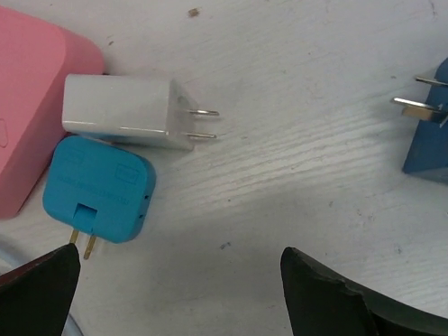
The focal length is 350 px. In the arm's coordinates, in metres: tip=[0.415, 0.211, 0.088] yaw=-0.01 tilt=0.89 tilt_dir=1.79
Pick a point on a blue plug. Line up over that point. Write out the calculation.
Blue plug: pixel (100, 184)
Going straight down, the gripper lands at: (214, 241)
Error right in the picture ~ -0.066 m
Error up in the picture ~ 0.034 m
Picture right, in the arm's axes = (cos(yaw), sin(yaw)) = (cos(-0.01), sin(-0.01)) = (1.000, -0.010)
Picture up, in the arm's axes = (-sin(yaw), cos(yaw)) = (0.010, 1.000)
Move = error right * picture right + error up * picture up = -0.066 * (1.000, -0.010) + 0.034 * (0.010, 1.000) = (-0.066, 0.035) m
Target = tip + move = (0.415, 0.211) + (-0.066, 0.035) = (0.349, 0.246) m
Distance to move = sqrt((-0.066)**2 + 0.035**2) = 0.075 m
Lined up to begin with (within 0.02 m)? 0.075 >= 0.02, so no
